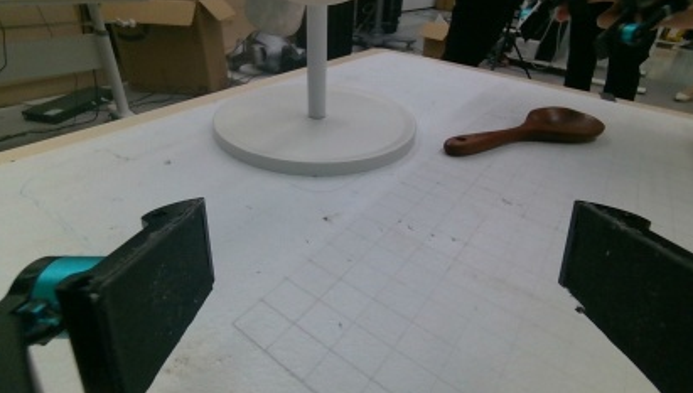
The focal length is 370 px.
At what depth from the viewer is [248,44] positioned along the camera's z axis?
248.3cm

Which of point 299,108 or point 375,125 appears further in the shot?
point 299,108

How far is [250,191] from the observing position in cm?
28.4

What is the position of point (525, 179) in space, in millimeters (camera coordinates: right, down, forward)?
(159, -15, 322)

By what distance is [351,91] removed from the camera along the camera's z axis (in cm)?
45.8

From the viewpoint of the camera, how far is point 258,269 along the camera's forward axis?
21.8 cm

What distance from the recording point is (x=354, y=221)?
0.261 meters

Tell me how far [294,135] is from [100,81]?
2197 millimetres

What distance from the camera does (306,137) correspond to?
342 millimetres

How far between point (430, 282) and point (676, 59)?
4.586 meters

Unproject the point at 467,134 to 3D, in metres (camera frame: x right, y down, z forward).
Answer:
(0.133, -0.069, 0.399)

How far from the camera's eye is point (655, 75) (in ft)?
11.021

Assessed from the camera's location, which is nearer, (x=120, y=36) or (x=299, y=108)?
(x=299, y=108)

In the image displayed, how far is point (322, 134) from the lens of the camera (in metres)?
0.351

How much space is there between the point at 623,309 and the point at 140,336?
0.303ft

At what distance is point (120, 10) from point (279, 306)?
2.240m

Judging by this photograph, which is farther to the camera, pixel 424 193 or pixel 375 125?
pixel 375 125

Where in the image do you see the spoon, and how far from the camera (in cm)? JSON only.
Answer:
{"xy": [533, 130], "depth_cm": 38.6}
